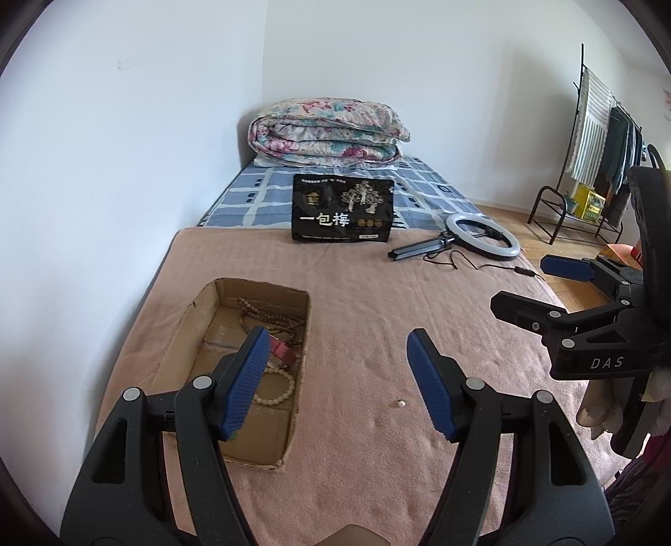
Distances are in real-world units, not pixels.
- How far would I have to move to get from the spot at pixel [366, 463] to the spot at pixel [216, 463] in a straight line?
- 10.9 inches
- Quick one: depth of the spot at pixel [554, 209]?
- 55.2 inches
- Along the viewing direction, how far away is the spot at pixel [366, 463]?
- 9.4 inches
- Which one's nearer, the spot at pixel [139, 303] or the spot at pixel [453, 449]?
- the spot at pixel [453, 449]
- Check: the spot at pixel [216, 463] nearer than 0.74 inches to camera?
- no
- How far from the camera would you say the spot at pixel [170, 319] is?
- 14.7 inches
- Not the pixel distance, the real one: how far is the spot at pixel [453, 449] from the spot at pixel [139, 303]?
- 22.9 inches
